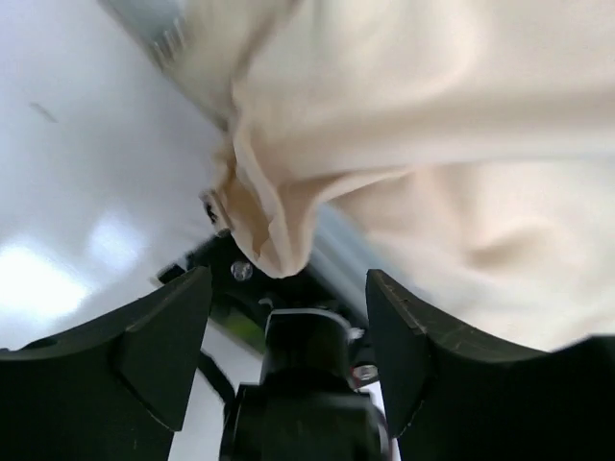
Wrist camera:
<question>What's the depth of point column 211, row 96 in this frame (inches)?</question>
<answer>8.2</answer>
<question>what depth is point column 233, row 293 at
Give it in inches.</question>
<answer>11.4</answer>
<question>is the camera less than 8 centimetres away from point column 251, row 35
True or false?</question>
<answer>False</answer>
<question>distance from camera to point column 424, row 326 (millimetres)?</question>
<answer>87</answer>
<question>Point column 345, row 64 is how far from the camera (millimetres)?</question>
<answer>193</answer>
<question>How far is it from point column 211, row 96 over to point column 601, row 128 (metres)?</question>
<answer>0.212</answer>
